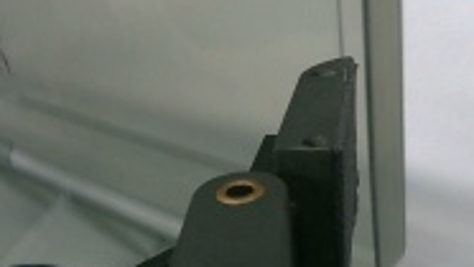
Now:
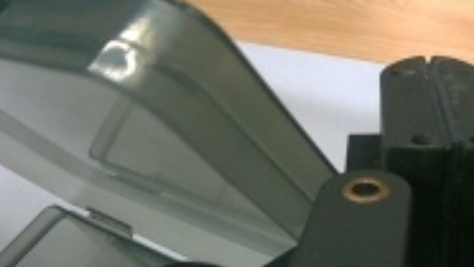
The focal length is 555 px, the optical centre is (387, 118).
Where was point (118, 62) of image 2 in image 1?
moved
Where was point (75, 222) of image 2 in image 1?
out of view
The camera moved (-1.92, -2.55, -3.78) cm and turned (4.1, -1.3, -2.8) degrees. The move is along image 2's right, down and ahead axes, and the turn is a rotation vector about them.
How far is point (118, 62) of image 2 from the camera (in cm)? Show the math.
In image 1: it moved, so can't triangulate
Depth ≈ 7.9 cm
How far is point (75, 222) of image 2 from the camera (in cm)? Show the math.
In image 1: out of view, so can't triangulate
Depth ≈ 24.1 cm
